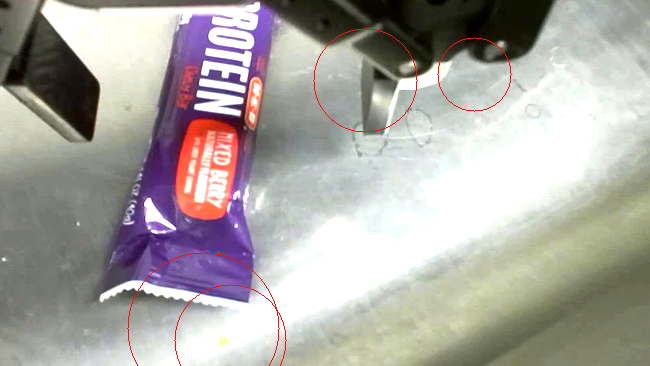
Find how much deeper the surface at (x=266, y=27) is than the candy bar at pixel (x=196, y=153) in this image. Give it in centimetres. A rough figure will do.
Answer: 3
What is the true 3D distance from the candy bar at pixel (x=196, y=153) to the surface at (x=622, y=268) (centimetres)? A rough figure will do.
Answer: 16
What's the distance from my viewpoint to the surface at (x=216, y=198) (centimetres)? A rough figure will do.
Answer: 17
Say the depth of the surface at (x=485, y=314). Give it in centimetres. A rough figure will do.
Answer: 18
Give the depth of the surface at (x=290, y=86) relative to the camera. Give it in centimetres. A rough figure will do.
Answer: 20
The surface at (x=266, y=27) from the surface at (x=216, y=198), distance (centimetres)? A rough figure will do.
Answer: 8
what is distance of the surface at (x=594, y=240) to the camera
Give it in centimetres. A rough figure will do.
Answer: 19
